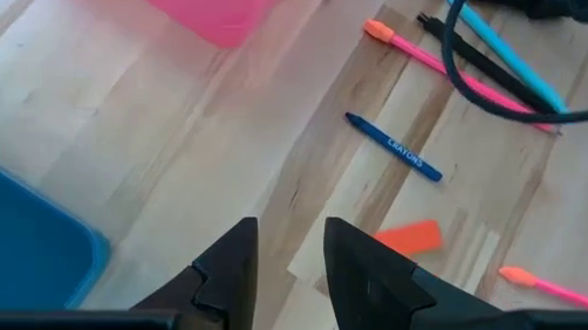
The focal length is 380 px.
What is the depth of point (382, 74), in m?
0.31
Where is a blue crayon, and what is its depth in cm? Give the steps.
Position in the image: (392, 148)
Edge pixels: (345, 113), (440, 180)
Size in pixels = √((440 − 345)² + (180 − 113)²) = 116 px
Real size ≈ 9.0 cm
Distance = focal length × real size ÷ size in pixels = 380 × 9.0 ÷ 116 = 29.5 cm
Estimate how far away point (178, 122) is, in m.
0.28
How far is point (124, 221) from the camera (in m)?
0.27
